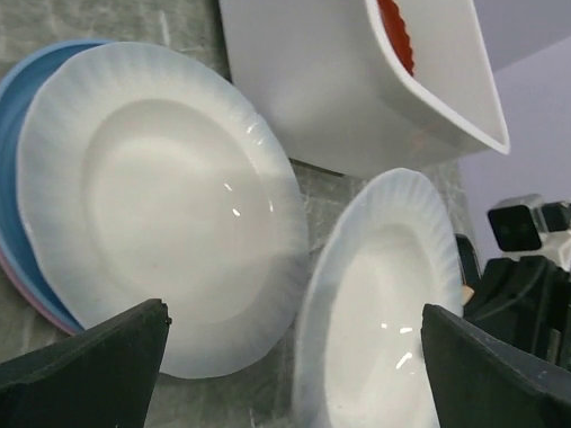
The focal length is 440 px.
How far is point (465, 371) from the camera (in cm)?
10.6
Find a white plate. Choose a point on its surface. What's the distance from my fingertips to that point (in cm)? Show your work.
Where the fingertips would meet: pixel (293, 312), depth ≈ 14.9 cm
White plate: pixel (159, 192), depth ≈ 29.3 cm
Forward = object depth - fingertip depth = 29.3 - 14.9 = 14.4 cm
Right of the fingertips ≈ -9.5 cm
Down from the fingertips ≈ -6.3 cm
Total distance = √(forward² + right² + down²) = √(14.4² + (-9.5)² + (-6.3)²) = 18.4 cm
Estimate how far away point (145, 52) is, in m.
0.266
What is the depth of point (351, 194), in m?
0.523
